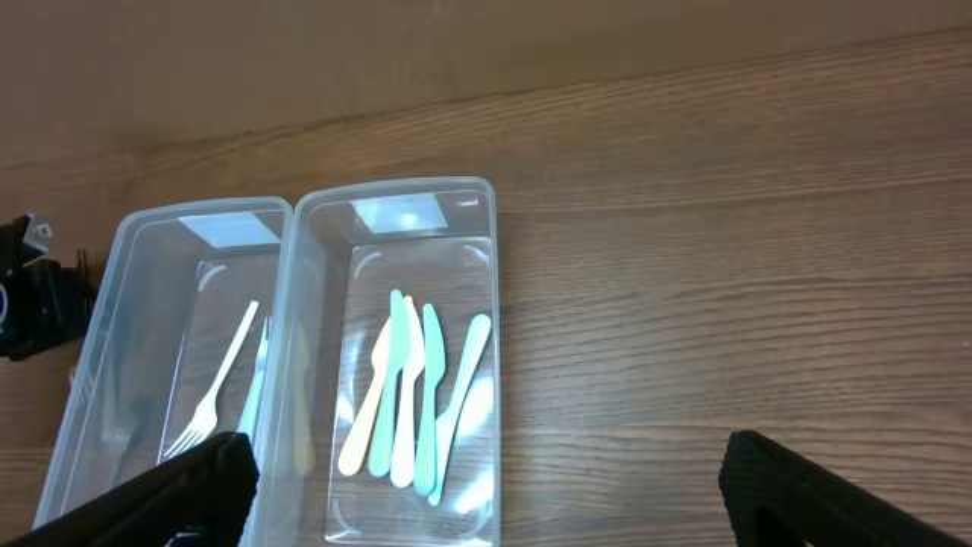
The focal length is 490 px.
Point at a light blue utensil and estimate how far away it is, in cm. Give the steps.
Location: (383, 435)
Opposite edges: (379, 476), (403, 299)
Size in the image = √((403 − 379)² + (476 − 299)²) = 179 px
Real size ≈ 16.7 cm
Distance = focal length × real size / size in the image = 490 × 16.7 / 179 = 45.7 cm
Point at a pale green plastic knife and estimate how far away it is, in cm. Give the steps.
Location: (433, 331)
Opposite edges: (425, 496), (435, 312)
Size in the image = √((435 − 425)² + (496 − 312)²) = 184 px
Real size ≈ 16.5 cm
Distance = focal length × real size / size in the image = 490 × 16.5 / 184 = 43.9 cm
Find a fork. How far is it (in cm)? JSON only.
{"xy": [201, 426], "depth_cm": 49.3}
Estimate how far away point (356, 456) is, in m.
0.45
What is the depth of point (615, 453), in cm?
42.4
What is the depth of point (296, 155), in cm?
60.4
